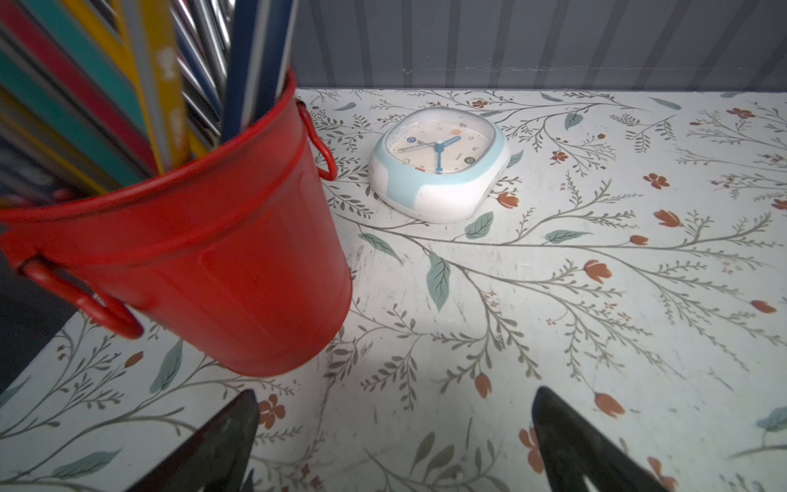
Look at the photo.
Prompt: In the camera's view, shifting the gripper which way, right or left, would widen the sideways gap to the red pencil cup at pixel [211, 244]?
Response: right

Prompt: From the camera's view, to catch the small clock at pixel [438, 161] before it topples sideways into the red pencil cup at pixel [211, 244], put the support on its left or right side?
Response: left

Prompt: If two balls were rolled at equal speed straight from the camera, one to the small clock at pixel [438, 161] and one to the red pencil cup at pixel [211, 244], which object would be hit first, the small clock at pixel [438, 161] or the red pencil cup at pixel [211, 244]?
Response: the red pencil cup

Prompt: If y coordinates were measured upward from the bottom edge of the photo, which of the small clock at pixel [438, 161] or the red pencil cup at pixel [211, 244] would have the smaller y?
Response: the red pencil cup

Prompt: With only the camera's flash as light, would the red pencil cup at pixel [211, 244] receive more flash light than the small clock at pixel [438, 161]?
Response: yes

